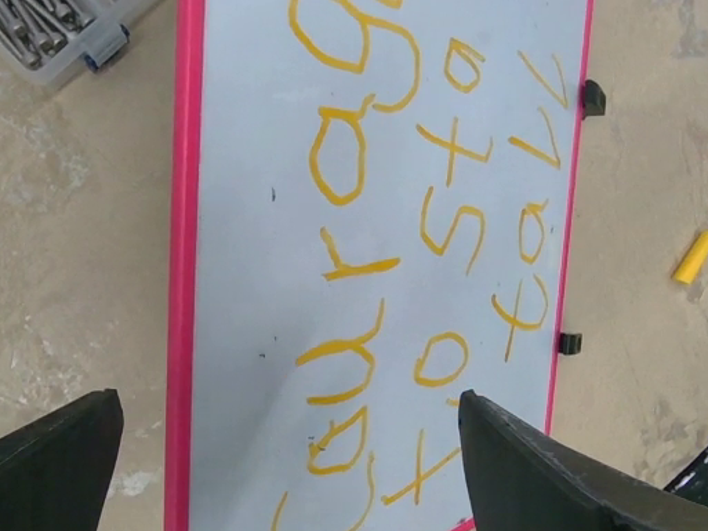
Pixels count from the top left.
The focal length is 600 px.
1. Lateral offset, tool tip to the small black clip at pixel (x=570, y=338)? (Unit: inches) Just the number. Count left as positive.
-6.5
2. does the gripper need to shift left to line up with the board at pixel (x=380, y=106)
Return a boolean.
False
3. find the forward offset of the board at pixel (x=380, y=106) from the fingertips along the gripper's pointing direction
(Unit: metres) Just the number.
0.121
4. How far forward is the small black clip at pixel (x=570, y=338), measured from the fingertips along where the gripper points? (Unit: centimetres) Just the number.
14.8
